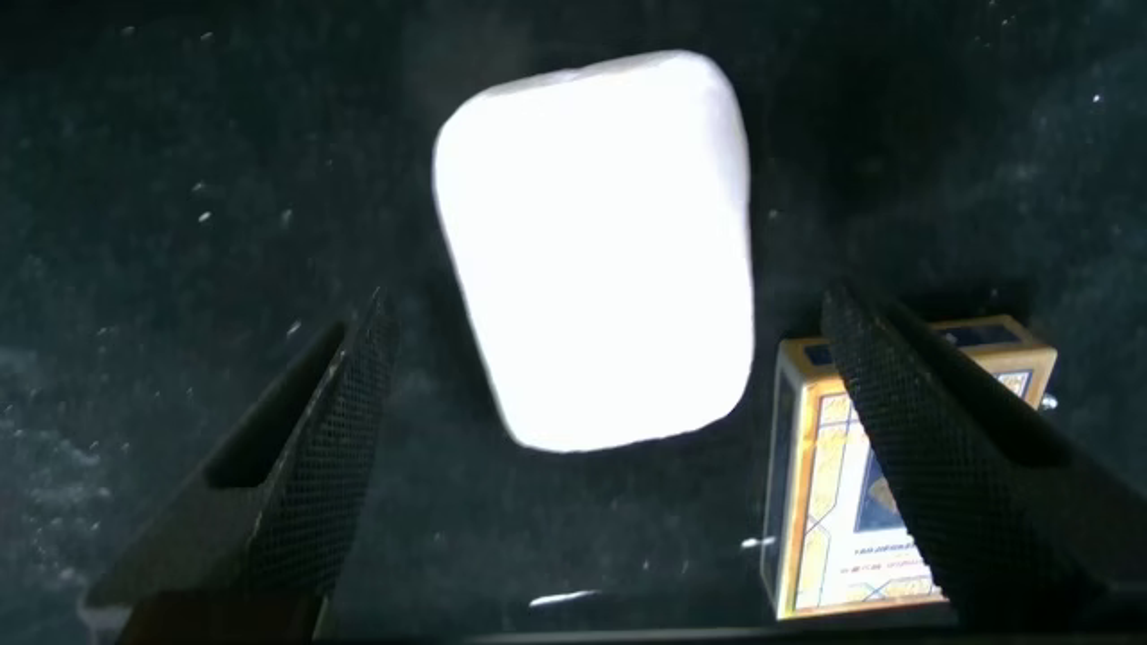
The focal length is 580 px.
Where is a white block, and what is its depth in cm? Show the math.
Location: (597, 249)
Endpoints: (459, 285), (750, 225)
Apparent size = sqrt((750 - 459)^2 + (285 - 225)^2) = 297 px
Real size: about 5.9 cm
Depth = focal length * real size / apparent size = 580 * 5.9 / 297 = 11.5 cm
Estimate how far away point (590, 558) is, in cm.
18.2
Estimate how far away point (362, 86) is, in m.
0.114
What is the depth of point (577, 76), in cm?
9.9
